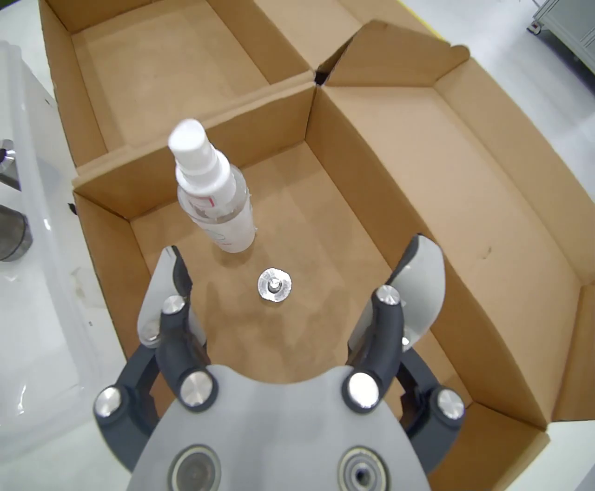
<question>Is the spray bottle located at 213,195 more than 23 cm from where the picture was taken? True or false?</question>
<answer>False</answer>
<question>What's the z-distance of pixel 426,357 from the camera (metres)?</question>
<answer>Looks like 0.196 m.</answer>
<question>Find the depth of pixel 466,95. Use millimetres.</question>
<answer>Depth: 262 mm.</answer>
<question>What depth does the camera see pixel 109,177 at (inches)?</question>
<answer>6.4 in from the camera.</answer>
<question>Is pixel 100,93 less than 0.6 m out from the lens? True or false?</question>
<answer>True</answer>
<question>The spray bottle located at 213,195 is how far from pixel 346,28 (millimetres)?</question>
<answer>Somewhere around 327 mm.</answer>
